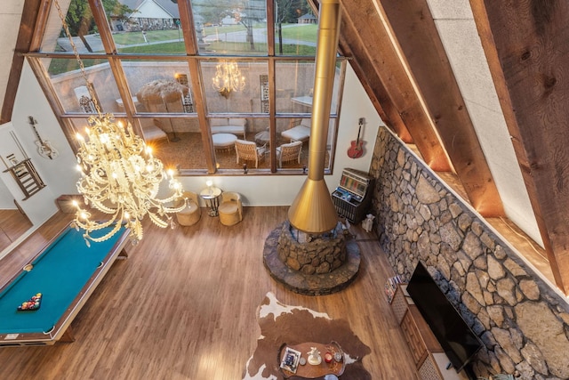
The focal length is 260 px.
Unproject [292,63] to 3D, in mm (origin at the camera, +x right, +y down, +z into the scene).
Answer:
(155, -2312, 4777)

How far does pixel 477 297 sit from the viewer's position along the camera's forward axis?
2816mm

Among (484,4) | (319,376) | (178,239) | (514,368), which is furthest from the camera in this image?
(178,239)

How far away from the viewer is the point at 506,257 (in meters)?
2.43

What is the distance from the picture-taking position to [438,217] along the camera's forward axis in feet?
11.4

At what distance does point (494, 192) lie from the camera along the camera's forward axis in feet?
8.38

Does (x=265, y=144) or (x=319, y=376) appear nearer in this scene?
(x=319, y=376)

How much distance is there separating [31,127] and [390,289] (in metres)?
7.31

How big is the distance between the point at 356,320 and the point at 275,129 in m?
3.78

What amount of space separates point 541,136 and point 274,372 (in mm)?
3639

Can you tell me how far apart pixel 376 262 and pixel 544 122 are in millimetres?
4185

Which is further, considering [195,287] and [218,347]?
[195,287]

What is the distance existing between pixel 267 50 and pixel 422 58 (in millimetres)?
3337

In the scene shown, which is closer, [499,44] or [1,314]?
[499,44]

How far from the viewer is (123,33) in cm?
441

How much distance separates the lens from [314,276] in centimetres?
448

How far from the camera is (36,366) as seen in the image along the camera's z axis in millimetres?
3391

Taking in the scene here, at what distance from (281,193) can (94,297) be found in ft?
12.9

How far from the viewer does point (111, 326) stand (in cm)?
385

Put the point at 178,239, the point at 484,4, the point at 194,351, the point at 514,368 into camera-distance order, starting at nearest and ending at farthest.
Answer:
1. the point at 484,4
2. the point at 514,368
3. the point at 194,351
4. the point at 178,239

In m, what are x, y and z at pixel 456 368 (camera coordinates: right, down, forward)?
(1.83, 1.90, 2.77)

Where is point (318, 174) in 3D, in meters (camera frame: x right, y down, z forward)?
(0.51, -0.23, 3.90)

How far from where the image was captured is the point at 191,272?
15.4 ft
